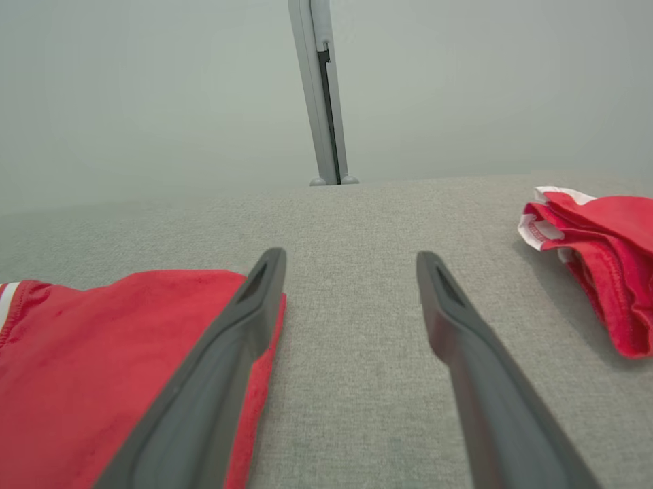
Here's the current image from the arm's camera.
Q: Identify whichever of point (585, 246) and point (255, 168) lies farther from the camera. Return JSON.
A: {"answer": "point (255, 168)"}
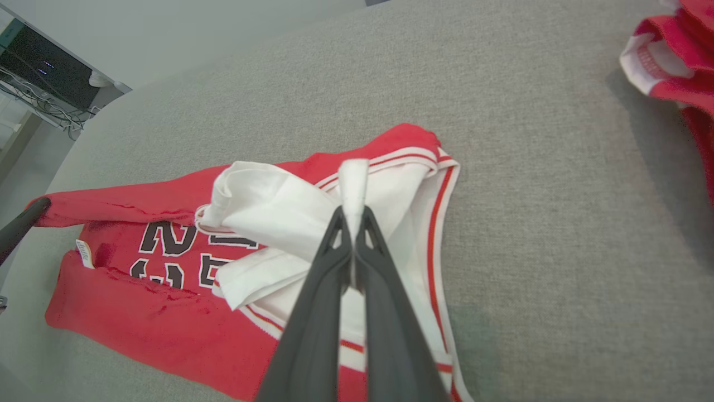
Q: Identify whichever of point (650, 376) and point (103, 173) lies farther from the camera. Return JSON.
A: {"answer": "point (103, 173)"}
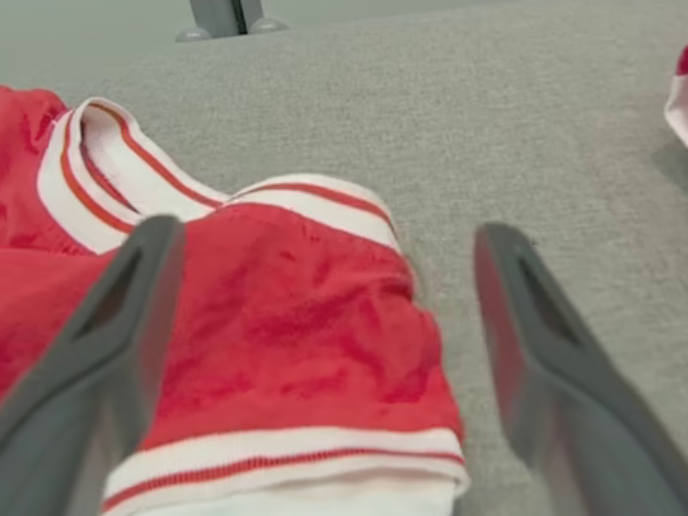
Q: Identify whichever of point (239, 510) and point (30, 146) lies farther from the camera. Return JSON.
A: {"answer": "point (30, 146)"}
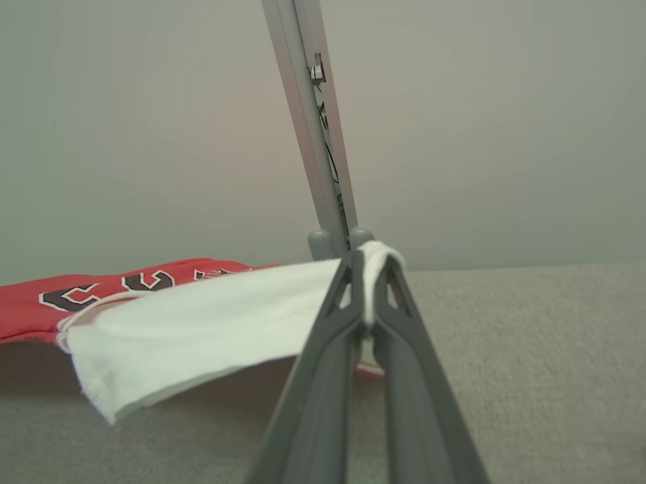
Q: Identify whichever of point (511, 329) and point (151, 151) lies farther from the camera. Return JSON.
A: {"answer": "point (151, 151)"}
